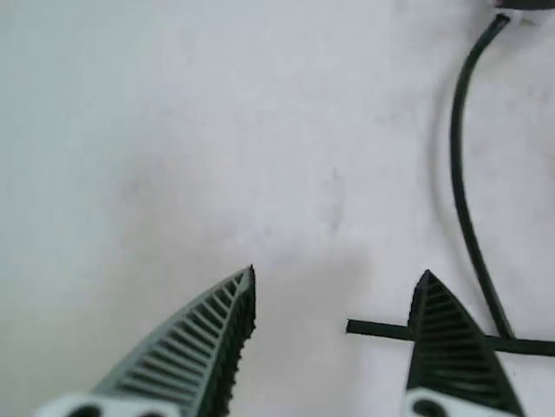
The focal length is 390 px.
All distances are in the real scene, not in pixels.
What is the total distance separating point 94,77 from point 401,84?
13.3 centimetres

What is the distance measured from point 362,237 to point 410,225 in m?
0.017

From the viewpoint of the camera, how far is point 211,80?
16.5 cm

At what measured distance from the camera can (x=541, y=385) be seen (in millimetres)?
122

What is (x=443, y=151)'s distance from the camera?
0.140m

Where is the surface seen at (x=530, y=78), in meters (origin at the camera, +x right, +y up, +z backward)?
(0.090, 0.043, -0.136)

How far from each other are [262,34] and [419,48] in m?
0.062

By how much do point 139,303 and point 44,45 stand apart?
0.431 ft

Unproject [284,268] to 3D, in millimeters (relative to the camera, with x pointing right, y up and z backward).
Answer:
(6, -24, -146)

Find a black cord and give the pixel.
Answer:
(460,191)

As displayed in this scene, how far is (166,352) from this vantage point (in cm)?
9.1

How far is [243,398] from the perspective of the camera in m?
0.143

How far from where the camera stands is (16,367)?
0.166m

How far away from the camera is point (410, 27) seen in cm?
14.9

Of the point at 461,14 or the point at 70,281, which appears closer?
the point at 461,14

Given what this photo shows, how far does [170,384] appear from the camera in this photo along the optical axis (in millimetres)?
84

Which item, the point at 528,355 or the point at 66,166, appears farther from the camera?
the point at 66,166
